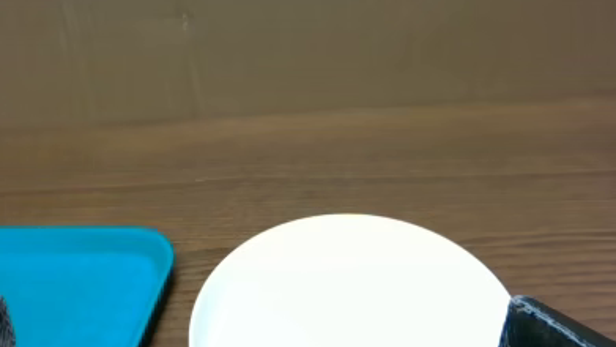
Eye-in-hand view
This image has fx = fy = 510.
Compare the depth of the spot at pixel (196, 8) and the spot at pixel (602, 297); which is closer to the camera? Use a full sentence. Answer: Of the spot at pixel (602, 297) and the spot at pixel (196, 8), the one nearer the lens is the spot at pixel (602, 297).
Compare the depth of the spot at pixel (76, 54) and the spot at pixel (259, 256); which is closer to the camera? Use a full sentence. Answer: Of the spot at pixel (259, 256) and the spot at pixel (76, 54), the one nearer the lens is the spot at pixel (259, 256).
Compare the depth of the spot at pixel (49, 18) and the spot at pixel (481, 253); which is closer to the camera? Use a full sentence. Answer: Of the spot at pixel (481, 253) and the spot at pixel (49, 18), the one nearer the lens is the spot at pixel (481, 253).
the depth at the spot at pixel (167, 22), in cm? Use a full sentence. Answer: From where the picture was taken, the spot at pixel (167, 22) is about 57.6 cm away.
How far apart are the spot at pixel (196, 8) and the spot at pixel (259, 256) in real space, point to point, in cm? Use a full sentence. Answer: Measured point to point, the spot at pixel (196, 8) and the spot at pixel (259, 256) are 33.9 cm apart.
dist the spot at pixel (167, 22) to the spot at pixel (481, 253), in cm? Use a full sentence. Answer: The spot at pixel (167, 22) and the spot at pixel (481, 253) sit about 41.6 cm from each other.
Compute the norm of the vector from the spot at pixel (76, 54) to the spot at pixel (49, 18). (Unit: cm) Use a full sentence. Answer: From the spot at pixel (76, 54) to the spot at pixel (49, 18) it is 5.2 cm.
